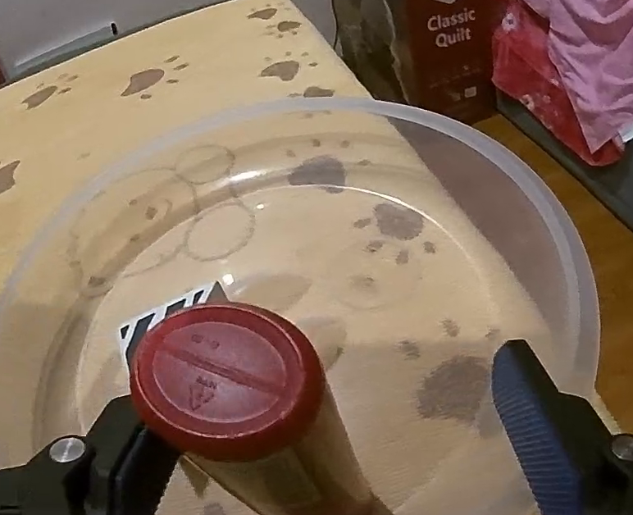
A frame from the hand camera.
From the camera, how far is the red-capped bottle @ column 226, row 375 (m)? 0.078 metres
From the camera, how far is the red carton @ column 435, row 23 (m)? 1.216 metres
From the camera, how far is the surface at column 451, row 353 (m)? 0.171 metres
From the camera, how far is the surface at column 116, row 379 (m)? 0.190 metres
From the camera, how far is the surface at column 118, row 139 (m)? 0.324 metres
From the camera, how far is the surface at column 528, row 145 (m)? 1.303 metres
